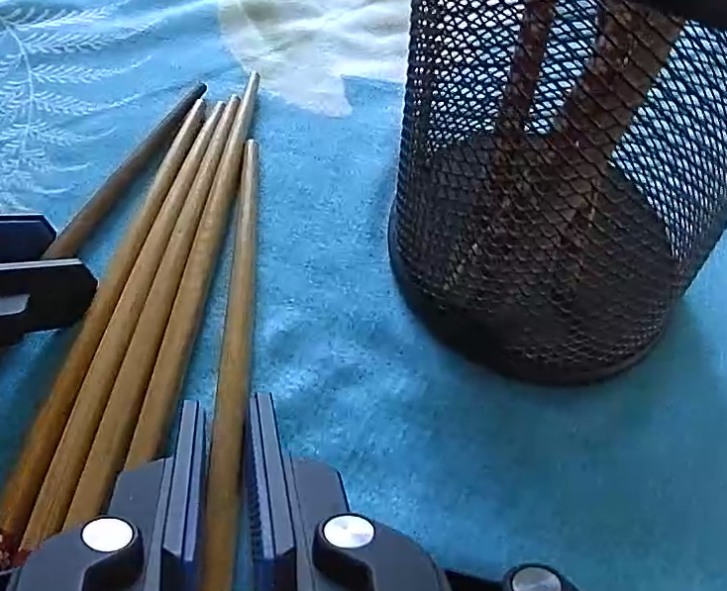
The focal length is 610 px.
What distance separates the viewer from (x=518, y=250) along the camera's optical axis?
116 millimetres

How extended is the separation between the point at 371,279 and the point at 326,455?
0.05 meters

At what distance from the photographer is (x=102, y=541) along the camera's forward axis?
0.07 metres

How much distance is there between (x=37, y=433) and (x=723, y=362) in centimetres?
17.3

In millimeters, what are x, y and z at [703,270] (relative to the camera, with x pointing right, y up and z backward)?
(103, 6, -161)

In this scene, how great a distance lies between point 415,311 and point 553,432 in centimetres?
4.5

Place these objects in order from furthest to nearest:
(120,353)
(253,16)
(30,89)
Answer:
(253,16) → (30,89) → (120,353)

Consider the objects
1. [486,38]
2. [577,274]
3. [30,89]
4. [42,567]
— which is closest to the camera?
[42,567]

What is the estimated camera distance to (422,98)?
11.7cm

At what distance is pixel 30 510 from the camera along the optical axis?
11.1 centimetres

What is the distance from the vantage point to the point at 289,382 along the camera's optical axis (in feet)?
0.45

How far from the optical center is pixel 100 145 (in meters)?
0.18

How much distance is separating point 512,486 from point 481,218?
0.185 feet

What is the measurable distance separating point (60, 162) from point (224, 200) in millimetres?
62

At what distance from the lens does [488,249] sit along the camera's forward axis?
12.1cm

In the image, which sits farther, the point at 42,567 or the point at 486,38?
the point at 486,38

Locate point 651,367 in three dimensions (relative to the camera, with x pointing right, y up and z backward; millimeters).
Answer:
(74, -18, -142)

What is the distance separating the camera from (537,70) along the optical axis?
8.8cm

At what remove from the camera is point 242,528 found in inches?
4.59

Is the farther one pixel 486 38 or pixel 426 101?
pixel 426 101

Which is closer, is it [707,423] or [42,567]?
[42,567]

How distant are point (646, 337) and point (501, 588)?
3.30 inches

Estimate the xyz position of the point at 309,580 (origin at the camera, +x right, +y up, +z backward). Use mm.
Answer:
(-6, -39, -76)
